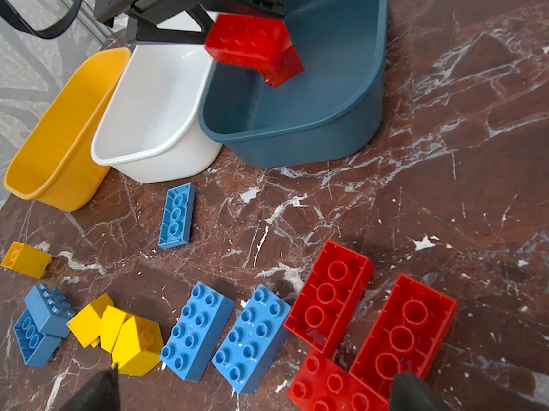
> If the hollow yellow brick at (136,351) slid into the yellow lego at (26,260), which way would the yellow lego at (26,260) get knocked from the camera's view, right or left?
left
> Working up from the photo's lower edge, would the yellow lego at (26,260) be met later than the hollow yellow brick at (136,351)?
yes
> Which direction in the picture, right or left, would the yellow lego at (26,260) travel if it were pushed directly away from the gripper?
left
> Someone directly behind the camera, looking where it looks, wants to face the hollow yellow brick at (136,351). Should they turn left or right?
left
